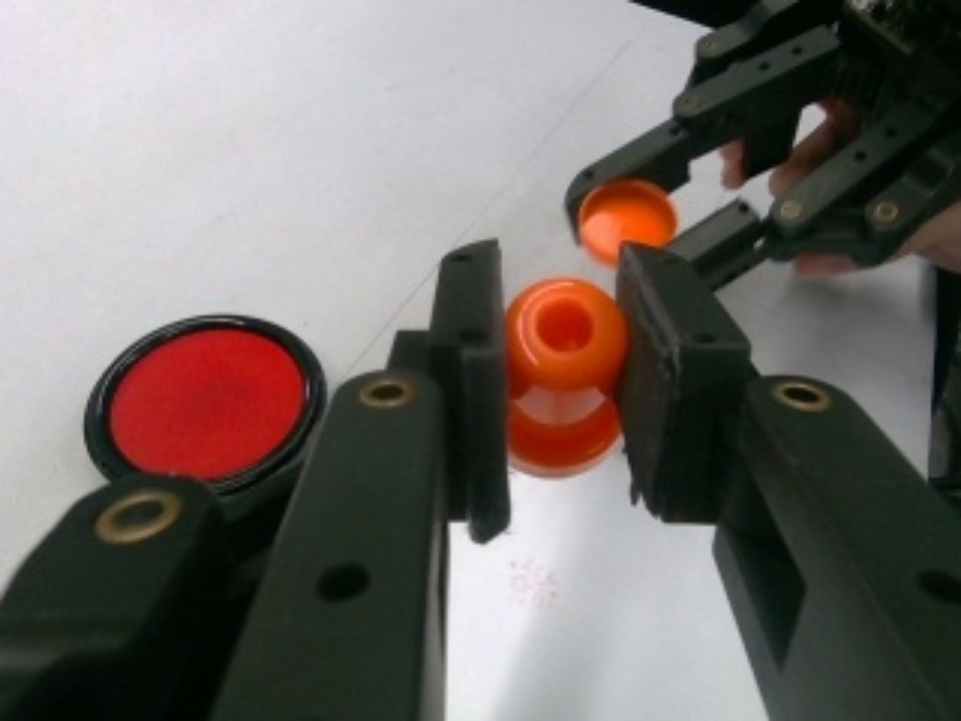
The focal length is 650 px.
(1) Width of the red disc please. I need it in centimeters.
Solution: 5.5 centimetres
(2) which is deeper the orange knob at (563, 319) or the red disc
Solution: the red disc
